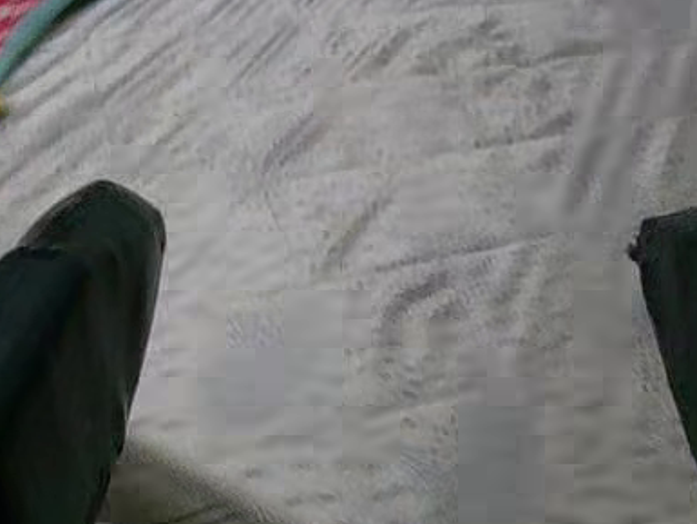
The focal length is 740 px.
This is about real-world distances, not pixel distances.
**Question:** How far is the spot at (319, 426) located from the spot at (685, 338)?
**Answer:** It comes to 359 millimeters.

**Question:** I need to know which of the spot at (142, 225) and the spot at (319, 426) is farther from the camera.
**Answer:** The spot at (319, 426) sits farther back.

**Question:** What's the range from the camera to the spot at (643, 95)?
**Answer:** Roughly 667 millimeters from the viewpoint.

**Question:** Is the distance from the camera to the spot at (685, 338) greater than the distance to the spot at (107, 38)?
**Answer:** no

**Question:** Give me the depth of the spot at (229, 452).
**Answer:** The spot at (229, 452) sits about 423 millimeters away.

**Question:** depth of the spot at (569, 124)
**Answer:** Roughly 628 millimeters from the viewpoint.

